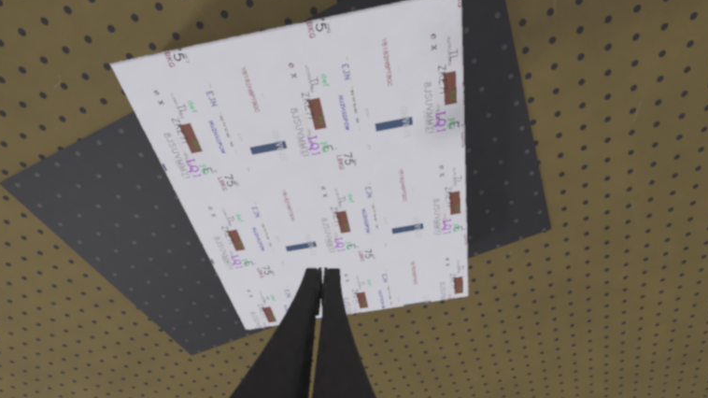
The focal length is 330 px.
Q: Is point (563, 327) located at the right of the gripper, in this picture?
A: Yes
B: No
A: A: Yes
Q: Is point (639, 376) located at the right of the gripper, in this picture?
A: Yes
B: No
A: A: Yes
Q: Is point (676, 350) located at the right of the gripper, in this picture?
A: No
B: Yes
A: B: Yes
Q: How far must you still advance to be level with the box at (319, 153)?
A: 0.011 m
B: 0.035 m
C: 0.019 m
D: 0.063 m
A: D: 0.063 m
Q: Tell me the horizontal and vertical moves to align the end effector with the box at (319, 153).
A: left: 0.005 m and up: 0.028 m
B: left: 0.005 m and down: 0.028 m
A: A: left: 0.005 m and up: 0.028 m
